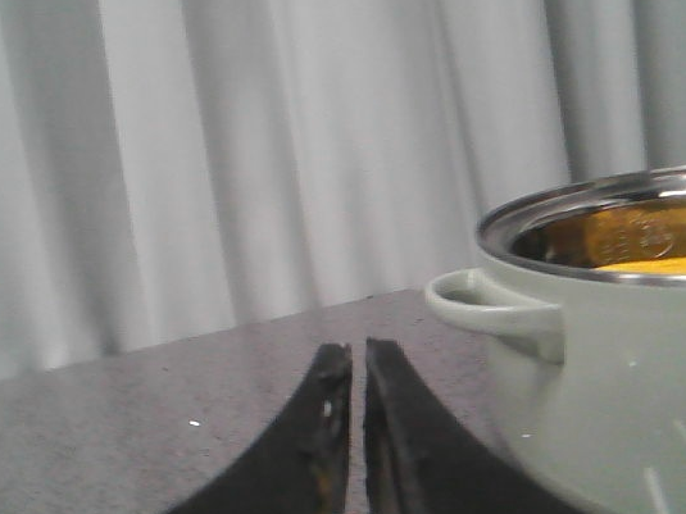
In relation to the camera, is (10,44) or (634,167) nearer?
(10,44)

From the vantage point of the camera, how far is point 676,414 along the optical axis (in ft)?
0.77

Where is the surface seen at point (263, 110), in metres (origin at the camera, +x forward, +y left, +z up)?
(0.683, 0.086, 0.159)

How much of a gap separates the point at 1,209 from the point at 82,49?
0.18 meters

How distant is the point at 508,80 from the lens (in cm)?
68.7

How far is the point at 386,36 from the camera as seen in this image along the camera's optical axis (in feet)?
2.16

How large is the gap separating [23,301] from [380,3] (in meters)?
0.49

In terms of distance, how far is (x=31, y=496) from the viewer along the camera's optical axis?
1.439 feet

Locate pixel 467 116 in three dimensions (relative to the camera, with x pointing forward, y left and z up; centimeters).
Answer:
(69.8, -13.9, 15.7)

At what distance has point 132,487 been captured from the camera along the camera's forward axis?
0.43 meters

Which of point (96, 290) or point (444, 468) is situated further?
point (96, 290)

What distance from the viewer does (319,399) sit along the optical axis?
0.295 ft

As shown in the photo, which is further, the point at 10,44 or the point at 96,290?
the point at 96,290

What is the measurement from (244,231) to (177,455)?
30.0 cm

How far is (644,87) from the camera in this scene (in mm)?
729

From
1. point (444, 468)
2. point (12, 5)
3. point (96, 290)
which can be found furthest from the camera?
point (96, 290)

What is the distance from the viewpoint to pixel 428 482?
69 mm

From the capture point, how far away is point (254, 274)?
0.72m

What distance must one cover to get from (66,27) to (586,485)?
24.46 inches

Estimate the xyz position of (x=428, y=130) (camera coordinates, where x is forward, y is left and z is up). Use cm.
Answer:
(68.6, -9.4, 13.9)

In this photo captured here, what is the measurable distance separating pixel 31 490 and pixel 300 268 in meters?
0.35

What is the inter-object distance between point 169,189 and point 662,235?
1.569ft

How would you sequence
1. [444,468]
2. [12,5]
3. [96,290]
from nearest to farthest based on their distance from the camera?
1. [444,468]
2. [12,5]
3. [96,290]
